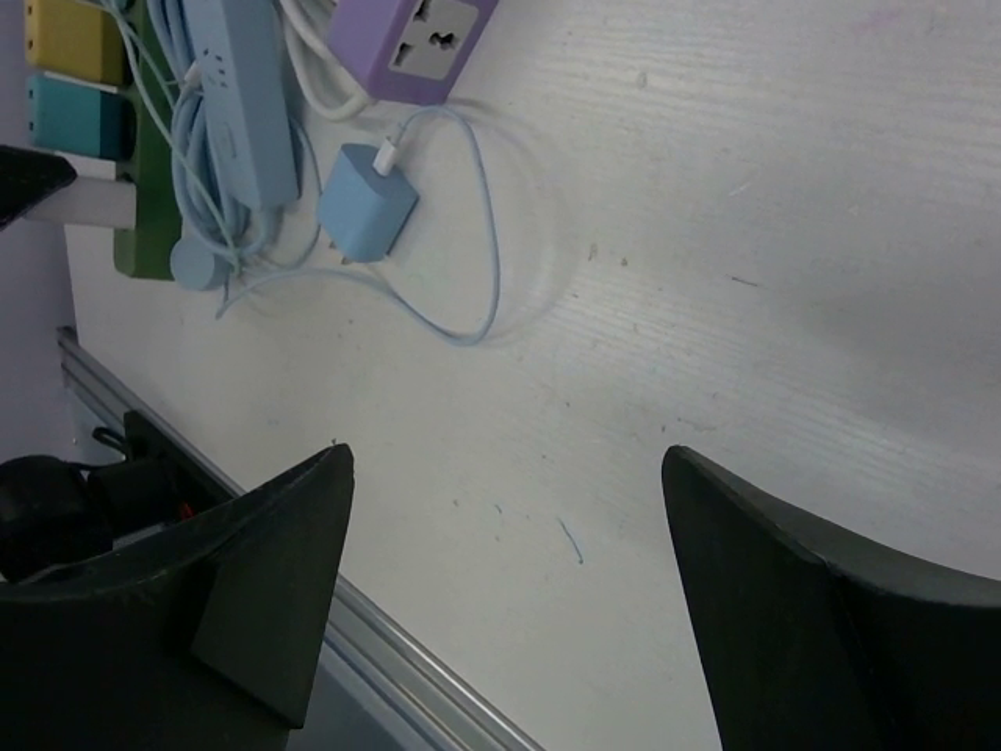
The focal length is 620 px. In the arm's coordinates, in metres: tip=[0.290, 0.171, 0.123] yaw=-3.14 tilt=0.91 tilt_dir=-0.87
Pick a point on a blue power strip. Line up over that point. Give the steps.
Blue power strip: at (235, 47)
Spot straight below the gripper: (697, 381)
Offset right in the image ~ -0.225 m
Offset up in the image ~ 0.145 m
Image right, in the arm's axes = (cos(yaw), sin(yaw)) = (cos(-3.14), sin(-3.14)) = (-1.000, -0.002)
Image up, in the arm's axes = (-sin(yaw), cos(yaw)) = (0.002, -1.000)
Move = offset right * image right + offset up * image up = -0.225 * (-1.000, -0.002) + 0.145 * (0.002, -1.000) = (0.225, -0.145) m
Goal = tip + move = (0.290, 0.171) + (0.225, -0.145) = (0.515, 0.026) m
Length of the move = sqrt(0.225**2 + (-0.145)**2) = 0.268 m
Already lined up (within 0.02 m)? 0.268 >= 0.02, so no
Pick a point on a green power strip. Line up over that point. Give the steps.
Green power strip: at (144, 249)
Spot straight below the gripper: (697, 381)
Offset right in the image ~ -0.354 m
Offset up in the image ~ 0.048 m
Image right, in the arm's axes = (cos(yaw), sin(yaw)) = (cos(-3.14), sin(-3.14)) = (-1.000, -0.002)
Image up, in the arm's axes = (-sin(yaw), cos(yaw)) = (0.002, -1.000)
Move = offset right * image right + offset up * image up = -0.354 * (-1.000, -0.002) + 0.048 * (0.002, -1.000) = (0.354, -0.047) m
Goal = tip + move = (0.290, 0.171) + (0.354, -0.047) = (0.644, 0.124) m
Length of the move = sqrt(0.354**2 + (-0.047)**2) = 0.357 m
Already lined up (within 0.02 m)? 0.357 >= 0.02, so no
